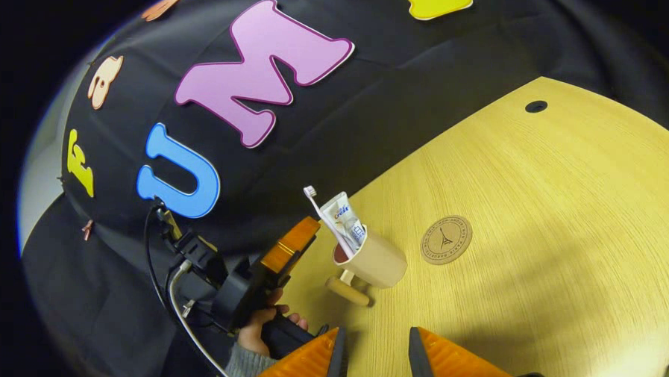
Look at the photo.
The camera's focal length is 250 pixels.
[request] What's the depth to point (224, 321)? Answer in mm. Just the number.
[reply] 178
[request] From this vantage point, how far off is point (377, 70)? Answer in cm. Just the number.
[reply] 46
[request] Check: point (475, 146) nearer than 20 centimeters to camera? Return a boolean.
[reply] False
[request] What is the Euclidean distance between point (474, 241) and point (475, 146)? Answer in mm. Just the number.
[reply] 247
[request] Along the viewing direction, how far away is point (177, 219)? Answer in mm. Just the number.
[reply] 741
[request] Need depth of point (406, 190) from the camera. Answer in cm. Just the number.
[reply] 49
